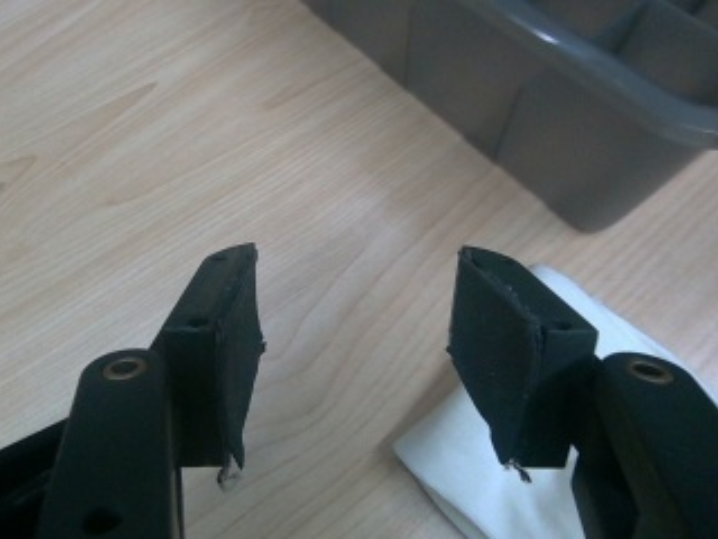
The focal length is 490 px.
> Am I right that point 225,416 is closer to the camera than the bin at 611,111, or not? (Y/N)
Y
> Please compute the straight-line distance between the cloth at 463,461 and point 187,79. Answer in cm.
About 22.6 centimeters
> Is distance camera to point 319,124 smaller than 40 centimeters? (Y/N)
Y
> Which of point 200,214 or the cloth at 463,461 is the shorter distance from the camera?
The cloth at 463,461
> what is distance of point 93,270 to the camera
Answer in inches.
About 8.2 inches
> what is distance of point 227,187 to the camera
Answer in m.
About 0.226 meters
